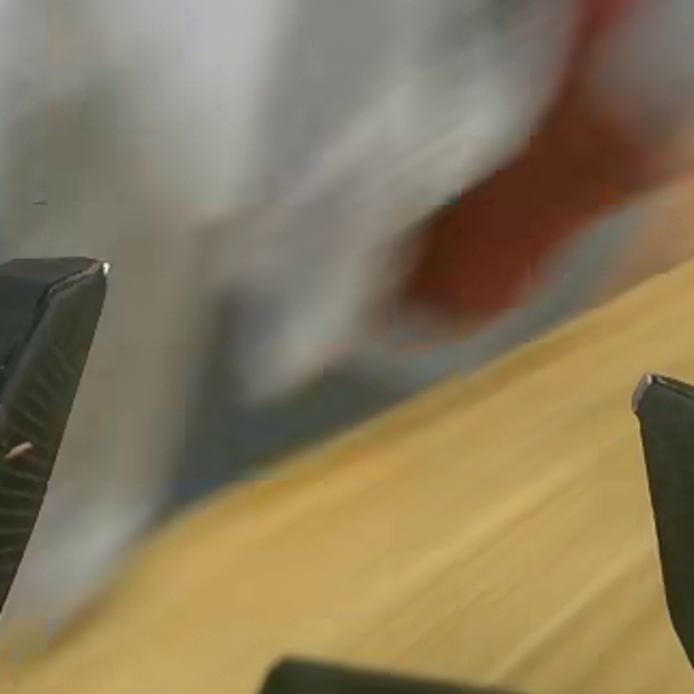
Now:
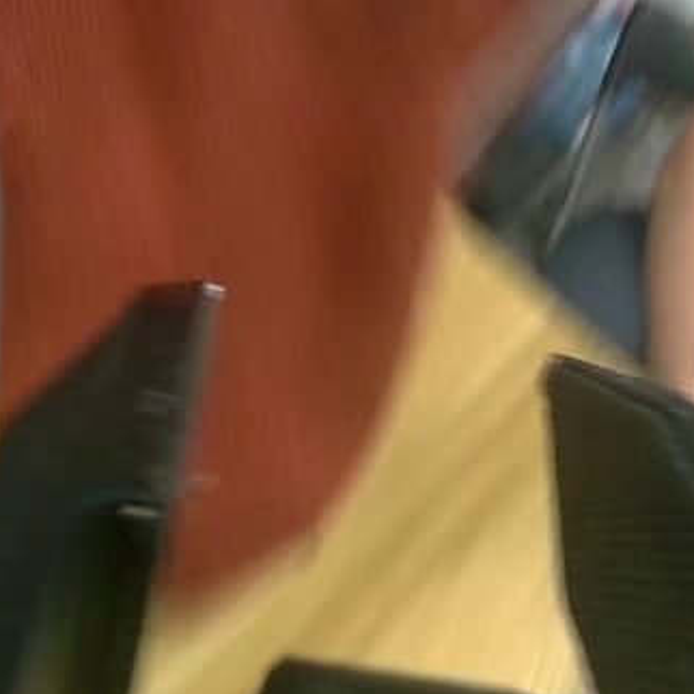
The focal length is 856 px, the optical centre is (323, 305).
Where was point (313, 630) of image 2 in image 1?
out of view
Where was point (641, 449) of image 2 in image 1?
on the gripper
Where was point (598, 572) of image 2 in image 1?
on the gripper
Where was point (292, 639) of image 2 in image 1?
out of view
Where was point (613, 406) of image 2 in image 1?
on the gripper
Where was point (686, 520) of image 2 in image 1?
on the gripper
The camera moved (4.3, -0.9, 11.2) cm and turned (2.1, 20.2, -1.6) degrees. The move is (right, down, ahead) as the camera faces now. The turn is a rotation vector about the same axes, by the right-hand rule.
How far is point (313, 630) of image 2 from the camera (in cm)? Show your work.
In image 1: out of view, so can't triangulate
Depth by eye ≈ 26.1 cm
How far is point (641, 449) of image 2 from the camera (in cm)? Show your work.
In image 1: it moves with the camera, so can't triangulate
Depth by eye ≈ 7.9 cm
